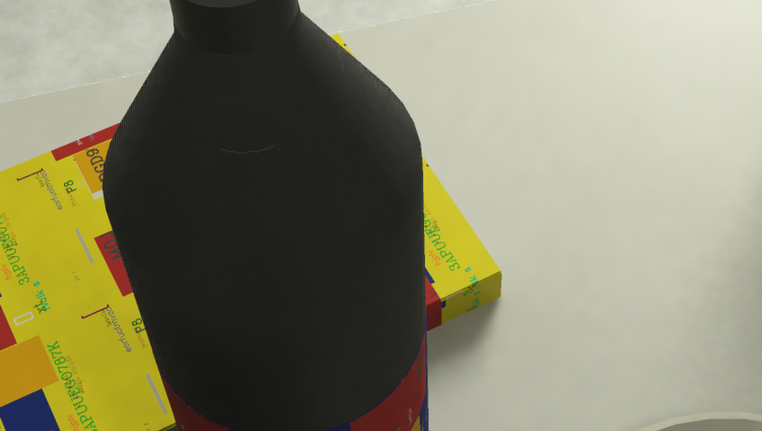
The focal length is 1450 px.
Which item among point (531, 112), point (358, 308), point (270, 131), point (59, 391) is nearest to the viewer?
point (270, 131)

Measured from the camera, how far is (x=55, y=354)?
24.12 inches

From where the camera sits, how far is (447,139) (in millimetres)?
696

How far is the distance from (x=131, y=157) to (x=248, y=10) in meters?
0.068

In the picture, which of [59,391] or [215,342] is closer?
[215,342]

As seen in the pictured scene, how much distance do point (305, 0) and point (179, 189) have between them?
1.376 metres

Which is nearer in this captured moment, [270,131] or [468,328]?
[270,131]

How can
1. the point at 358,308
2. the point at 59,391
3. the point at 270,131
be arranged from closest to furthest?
the point at 270,131 < the point at 358,308 < the point at 59,391

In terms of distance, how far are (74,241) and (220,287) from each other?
28.9 cm

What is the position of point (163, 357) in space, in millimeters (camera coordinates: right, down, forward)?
(-64, 42, 430)

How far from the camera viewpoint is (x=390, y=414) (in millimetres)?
455

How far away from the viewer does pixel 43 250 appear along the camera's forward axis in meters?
0.643

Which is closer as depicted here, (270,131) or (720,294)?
(270,131)

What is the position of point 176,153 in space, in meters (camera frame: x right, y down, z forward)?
(-0.051, -0.015, 0.361)

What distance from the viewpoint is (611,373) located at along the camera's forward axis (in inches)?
24.43

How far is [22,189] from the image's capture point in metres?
0.663

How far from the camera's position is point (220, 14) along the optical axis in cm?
32.8

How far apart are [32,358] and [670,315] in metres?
0.275

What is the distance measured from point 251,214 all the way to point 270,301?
0.084 ft

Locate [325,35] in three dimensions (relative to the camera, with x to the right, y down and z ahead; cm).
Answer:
(-1.4, -4.6, 37.1)

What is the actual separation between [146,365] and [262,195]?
266mm

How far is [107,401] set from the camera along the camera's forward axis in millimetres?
599

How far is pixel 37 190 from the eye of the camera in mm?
663
